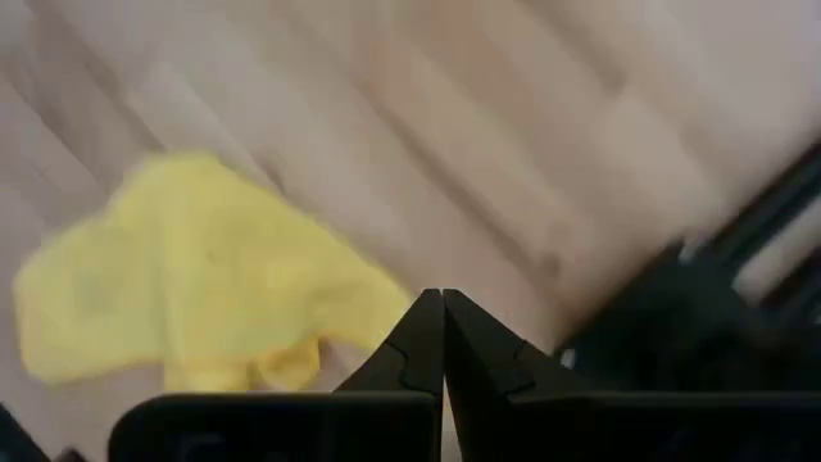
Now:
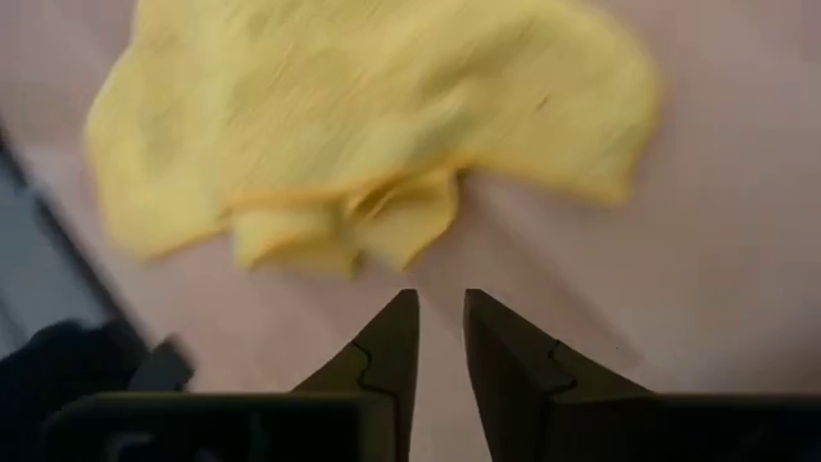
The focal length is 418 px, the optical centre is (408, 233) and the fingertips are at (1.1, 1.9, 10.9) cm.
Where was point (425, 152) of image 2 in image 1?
[306, 333]
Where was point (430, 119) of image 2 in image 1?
[310, 317]
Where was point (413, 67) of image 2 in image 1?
[301, 290]
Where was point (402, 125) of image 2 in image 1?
[295, 320]
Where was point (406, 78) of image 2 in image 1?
[298, 296]
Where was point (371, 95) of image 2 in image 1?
[279, 302]
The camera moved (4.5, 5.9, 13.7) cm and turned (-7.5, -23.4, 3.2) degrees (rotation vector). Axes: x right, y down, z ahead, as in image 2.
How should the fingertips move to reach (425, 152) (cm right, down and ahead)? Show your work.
Same point in image 1: (306, 333)
Lens distortion: small
With the camera's turn undone = (306, 333) rotated by (7.5, 23.4, -3.2) degrees = (484, 276)
Shift in y = 276 − 152 = 124 px
Pixels from centre = 276 − 233 = 43 px
Depth = (focal length × move down − pixels from centre × move ahead) ÷ shift = (418 × 5.9 − 43 × 13.7) ÷ 124 = (2466.2 − 589.1) ÷ 124 = 1877.1 ÷ 124 = 15.1 cm
Right of the camera = (x − centre x) × depth ÷ focal length = (425 − 408) × 15.1 ÷ 418 = 0.6 cm
Down from the camera = (y − centre y) × depth ÷ focal length = (152 − 233) × 15.1 ÷ 418 = -2.9 cm
From the fingertips = (right, down, depth) − fingertips = (0.6, -2.9, 15.1) − (1.1, 1.9, 10.9) = (-0.5, -4.8, 4.2) cm
Is that point where the fingertips would close? no
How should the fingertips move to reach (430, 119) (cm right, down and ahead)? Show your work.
Same point in image 1: (310, 317)
Lens distortion: small
With the camera's turn undone = (310, 317) rotated by (7.5, 23.4, -3.2) degrees = (487, 260)
Shift in y = 260 − 119 = 141 px
Pixels from centre = 260 − 233 = 27 px
Depth = (focal length × move down − pixels from centre × move ahead) ÷ shift = (418 × 5.9 − 27 × 13.7) ÷ 141 = (2466.2 − 369.9) ÷ 141 = 2096.3 ÷ 141 = 14.9 cm
Right of the camera = (x − centre x) × depth ÷ focal length = (430 − 408) × 14.9 ÷ 418 = 0.8 cm
Down from the camera = (y − centre y) × depth ÷ focal length = (119 − 233) × 14.9 ÷ 418 = -4.1 cm
From the fingertips = (right, down, depth) − fingertips = (0.8, -4.1, 14.9) − (1.1, 1.9, 10.9) = (-0.3, -6.0, 4.0) cm
Is that point where the fingertips would close? no
